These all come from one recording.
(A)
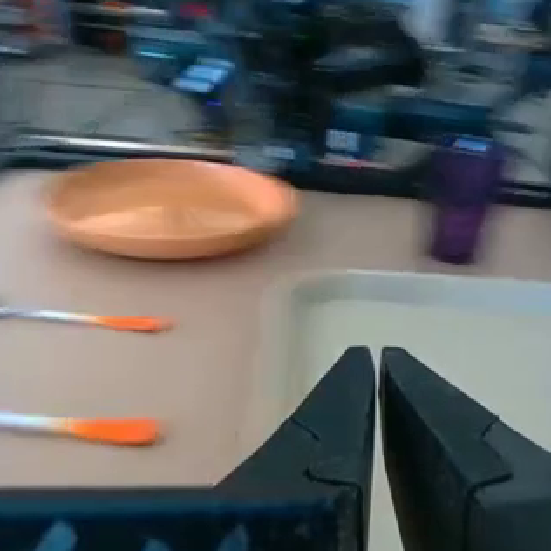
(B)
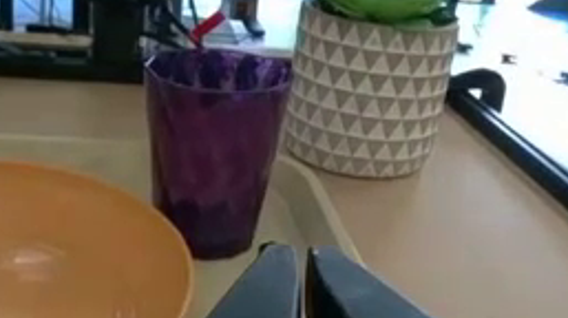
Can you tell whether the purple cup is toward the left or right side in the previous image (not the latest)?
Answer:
right
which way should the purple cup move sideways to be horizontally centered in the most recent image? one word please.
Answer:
right
